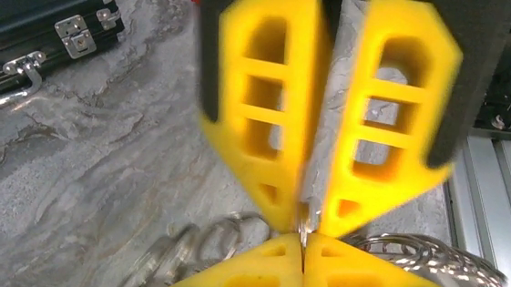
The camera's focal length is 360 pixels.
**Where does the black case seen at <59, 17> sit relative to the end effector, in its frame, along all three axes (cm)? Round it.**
23 to the left; 1 up; 28 forward

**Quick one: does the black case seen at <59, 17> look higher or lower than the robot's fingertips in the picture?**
higher

